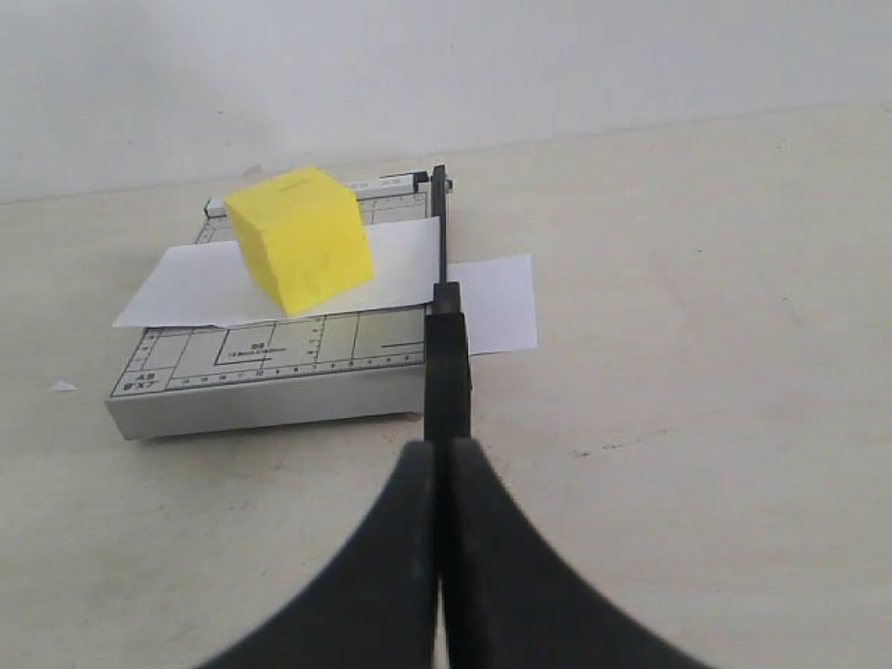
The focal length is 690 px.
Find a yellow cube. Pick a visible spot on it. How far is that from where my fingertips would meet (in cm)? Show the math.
Where the fingertips would meet: pixel (440, 487), depth ≈ 12.0 cm
Yellow cube: pixel (298, 237), depth ≈ 39.0 cm
Ahead = object depth − fingertip depth = 39.0 − 12.0 = 27.0 cm
Right of the fingertips ≈ -8.2 cm
Down from the fingertips ≈ -7.0 cm
Straight-line distance = √(ahead² + right² + down²) = √(27.0² + (-8.2)² + (-7.0)²) = 29.1 cm
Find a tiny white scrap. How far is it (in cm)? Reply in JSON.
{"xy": [63, 386], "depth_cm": 44.7}
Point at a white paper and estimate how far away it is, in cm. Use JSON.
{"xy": [195, 279], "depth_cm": 46.0}
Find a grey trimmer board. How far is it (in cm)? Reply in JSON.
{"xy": [265, 349], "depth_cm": 39.0}
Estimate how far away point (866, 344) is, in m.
0.384
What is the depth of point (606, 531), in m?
0.311
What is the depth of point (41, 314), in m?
0.524
